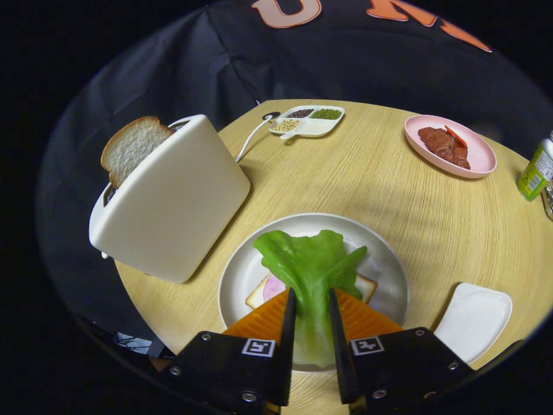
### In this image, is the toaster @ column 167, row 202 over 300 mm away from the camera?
Nope

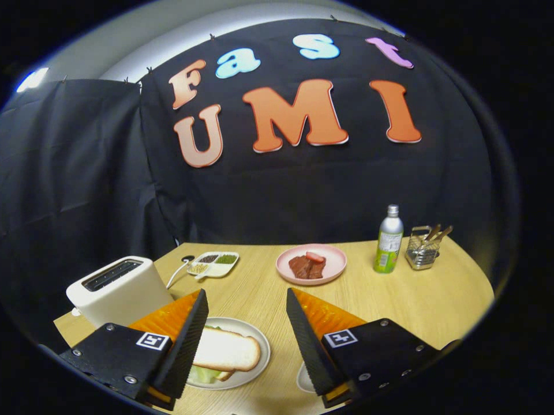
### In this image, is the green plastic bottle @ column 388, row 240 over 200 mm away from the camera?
Yep

